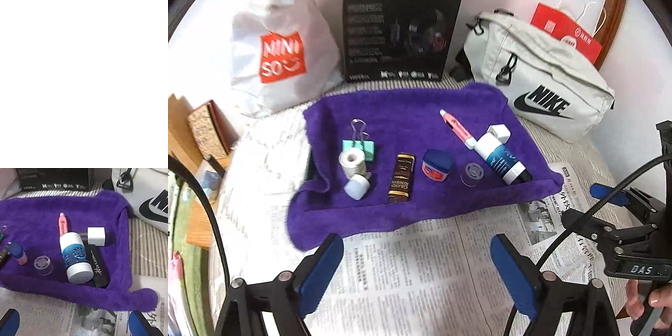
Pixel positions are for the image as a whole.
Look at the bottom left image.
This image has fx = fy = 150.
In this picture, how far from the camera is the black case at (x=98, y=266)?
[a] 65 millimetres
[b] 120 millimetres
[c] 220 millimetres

c

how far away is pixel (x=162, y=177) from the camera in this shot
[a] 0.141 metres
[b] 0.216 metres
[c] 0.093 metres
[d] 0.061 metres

b

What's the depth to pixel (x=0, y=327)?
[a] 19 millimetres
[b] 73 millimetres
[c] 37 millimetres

b

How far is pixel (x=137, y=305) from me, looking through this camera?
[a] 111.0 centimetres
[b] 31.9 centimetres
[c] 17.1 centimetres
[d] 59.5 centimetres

c

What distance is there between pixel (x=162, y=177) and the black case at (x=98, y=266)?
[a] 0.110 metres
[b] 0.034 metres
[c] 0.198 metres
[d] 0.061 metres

c

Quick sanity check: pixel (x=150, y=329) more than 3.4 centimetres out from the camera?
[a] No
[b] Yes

b

